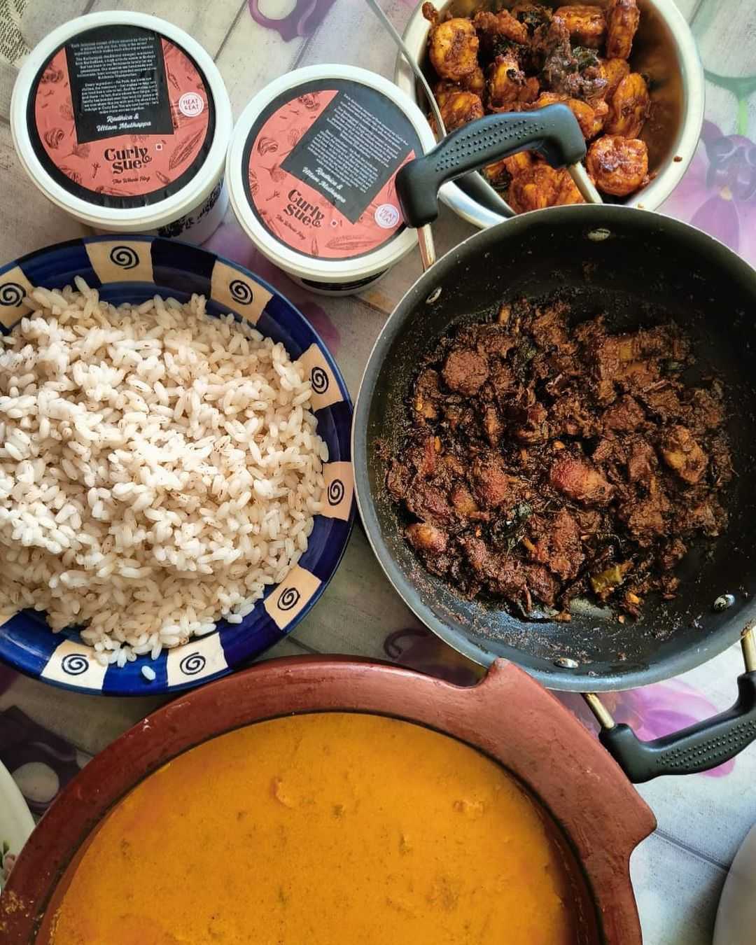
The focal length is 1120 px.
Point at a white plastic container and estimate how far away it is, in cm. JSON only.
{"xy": [126, 126], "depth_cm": 56.8}
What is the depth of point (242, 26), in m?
0.64
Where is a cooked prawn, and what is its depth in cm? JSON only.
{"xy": [542, 189], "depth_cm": 60.0}
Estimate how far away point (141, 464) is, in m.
0.56
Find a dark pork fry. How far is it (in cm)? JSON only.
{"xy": [561, 456], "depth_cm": 59.5}
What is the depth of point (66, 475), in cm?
57.2
